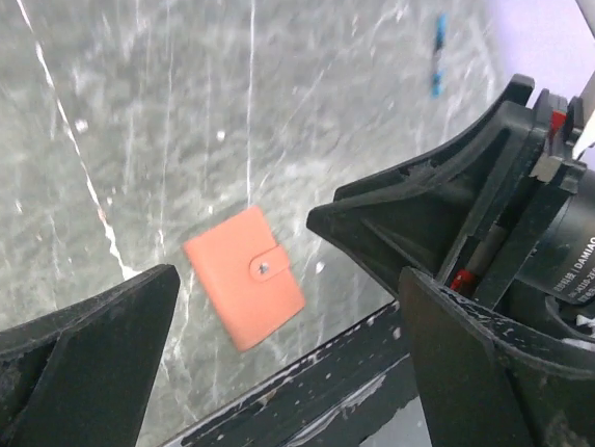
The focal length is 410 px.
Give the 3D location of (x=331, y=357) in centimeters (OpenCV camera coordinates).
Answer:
(3.5, 13.5, 40.9)

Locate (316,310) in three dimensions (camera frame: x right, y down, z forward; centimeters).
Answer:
(1.9, 8.7, 40.6)

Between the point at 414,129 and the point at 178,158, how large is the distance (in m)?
0.298

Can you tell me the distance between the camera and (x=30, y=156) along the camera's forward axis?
291mm

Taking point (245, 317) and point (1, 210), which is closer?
point (1, 210)

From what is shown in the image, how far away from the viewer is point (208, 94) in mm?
365

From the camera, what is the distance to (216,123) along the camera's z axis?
0.367 m

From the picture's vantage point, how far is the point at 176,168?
34.5cm

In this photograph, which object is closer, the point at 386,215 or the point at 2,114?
the point at 386,215

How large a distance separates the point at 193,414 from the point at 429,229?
261 millimetres

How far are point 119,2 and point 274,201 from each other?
21.0cm

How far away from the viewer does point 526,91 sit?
0.186m

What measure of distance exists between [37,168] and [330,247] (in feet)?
0.866

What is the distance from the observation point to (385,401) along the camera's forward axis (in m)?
0.100

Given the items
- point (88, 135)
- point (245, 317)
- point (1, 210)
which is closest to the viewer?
point (1, 210)

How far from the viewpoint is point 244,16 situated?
0.391m

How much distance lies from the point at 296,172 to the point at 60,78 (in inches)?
8.34

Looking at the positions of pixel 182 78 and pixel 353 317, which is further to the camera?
pixel 353 317

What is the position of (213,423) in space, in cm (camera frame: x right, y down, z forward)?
(-7.1, 16.9, 34.2)

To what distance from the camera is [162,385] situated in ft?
0.308

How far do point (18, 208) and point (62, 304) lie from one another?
0.074 metres

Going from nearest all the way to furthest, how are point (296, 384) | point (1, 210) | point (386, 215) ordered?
1. point (386, 215)
2. point (1, 210)
3. point (296, 384)

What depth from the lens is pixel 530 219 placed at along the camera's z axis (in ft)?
0.503
